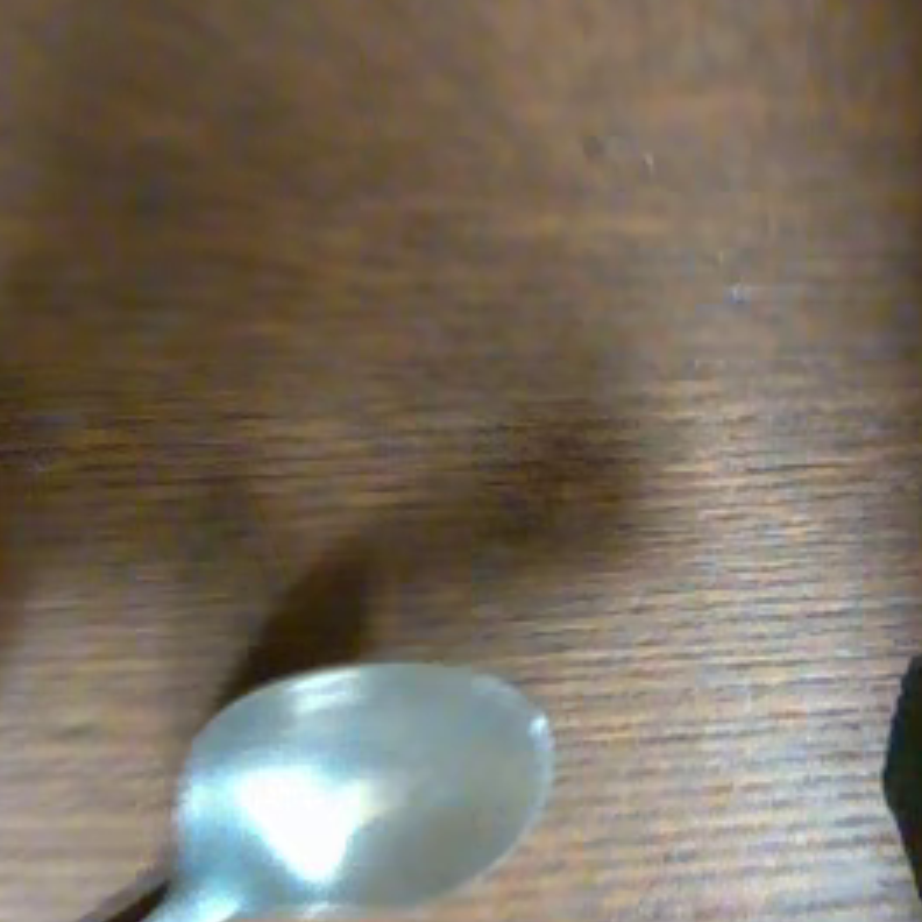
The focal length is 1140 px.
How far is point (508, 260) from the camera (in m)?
0.112
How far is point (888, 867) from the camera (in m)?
0.119
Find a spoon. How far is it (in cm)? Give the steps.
Position in the image: (371, 773)
Edge pixels: (174, 821), (550, 758)
Size in pixels = sqrt((550 - 174)^2 + (821 - 758)^2) = 381 px
Real size: about 3.8 cm
Distance from the camera = focal length * real size / size in pixels = 1140 * 3.8 / 381 = 11.4 cm
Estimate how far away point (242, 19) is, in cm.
10.9
